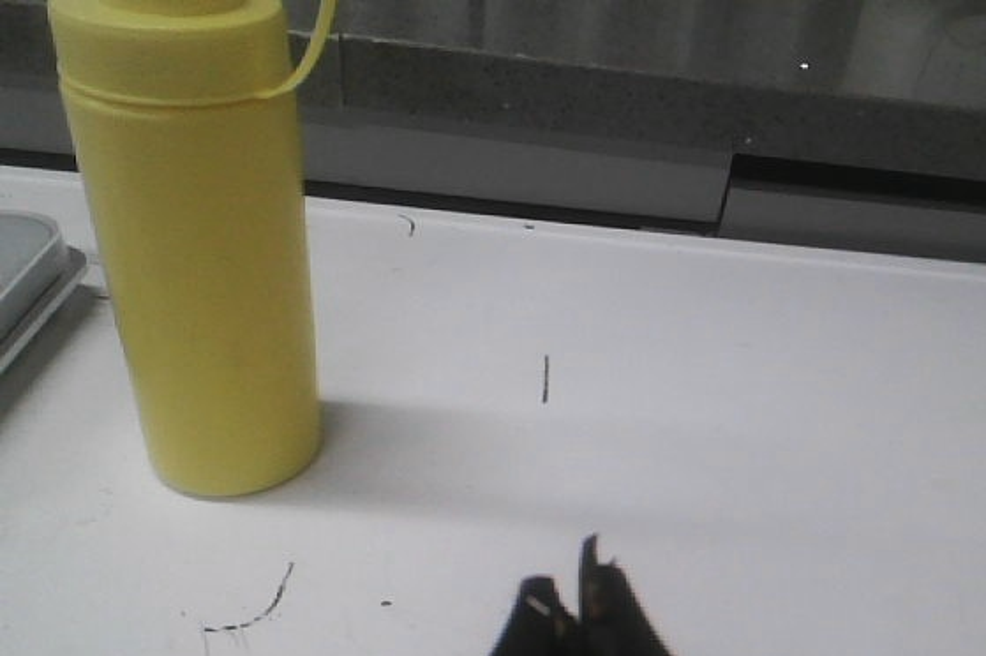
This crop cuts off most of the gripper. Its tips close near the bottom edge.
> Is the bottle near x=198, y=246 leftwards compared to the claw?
Yes.
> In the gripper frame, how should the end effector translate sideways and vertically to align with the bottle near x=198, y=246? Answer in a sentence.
It's 4.3 in left and 1.0 in up in the gripper's frame.
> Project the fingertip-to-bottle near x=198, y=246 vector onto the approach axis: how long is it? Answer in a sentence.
Moving straight along its axis, the tool tip reaches the level of the bottle near x=198, y=246 after 6.1 in.
